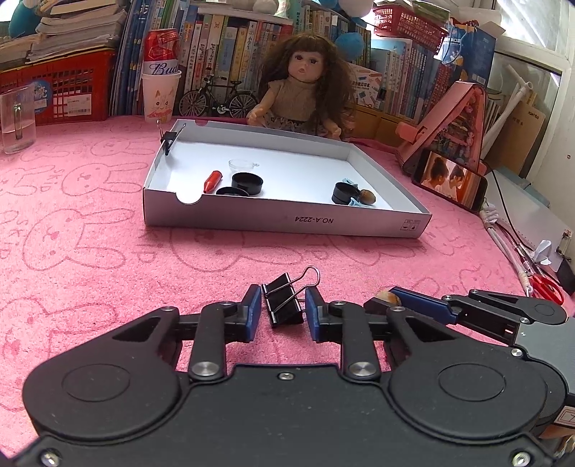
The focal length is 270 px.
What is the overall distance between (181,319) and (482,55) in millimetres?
976

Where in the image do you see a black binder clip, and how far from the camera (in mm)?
(284,304), 161 mm

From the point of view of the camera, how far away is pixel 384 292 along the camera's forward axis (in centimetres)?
18.6

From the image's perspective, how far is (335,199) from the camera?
0.317 metres

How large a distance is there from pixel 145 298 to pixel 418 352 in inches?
6.11

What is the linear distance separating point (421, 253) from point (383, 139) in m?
0.456

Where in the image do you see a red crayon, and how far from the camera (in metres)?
(212,180), 0.270 metres

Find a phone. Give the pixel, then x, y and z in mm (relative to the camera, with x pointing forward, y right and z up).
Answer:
(449, 183), at (458, 325, 86)

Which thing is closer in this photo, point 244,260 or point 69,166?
point 244,260

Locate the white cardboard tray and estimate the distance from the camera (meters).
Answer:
(287,221), 0.234 meters

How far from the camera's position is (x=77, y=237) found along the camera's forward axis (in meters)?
0.170

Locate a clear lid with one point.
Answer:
[242, 164]

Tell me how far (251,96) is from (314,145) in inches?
8.29

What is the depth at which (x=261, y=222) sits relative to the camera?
0.751 feet

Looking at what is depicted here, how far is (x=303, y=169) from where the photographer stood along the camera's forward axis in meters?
0.379

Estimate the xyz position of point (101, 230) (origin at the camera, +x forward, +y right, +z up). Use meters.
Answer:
(0.186, -0.154, -0.003)

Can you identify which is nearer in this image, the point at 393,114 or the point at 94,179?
the point at 94,179

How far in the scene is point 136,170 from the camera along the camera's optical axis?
0.277 metres

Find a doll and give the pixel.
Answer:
[305, 83]

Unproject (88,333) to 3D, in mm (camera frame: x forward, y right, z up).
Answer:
(117, -116, -62)

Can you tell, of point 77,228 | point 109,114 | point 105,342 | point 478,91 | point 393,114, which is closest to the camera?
point 105,342

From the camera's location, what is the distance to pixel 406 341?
71mm

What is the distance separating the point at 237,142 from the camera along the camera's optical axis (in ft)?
1.315
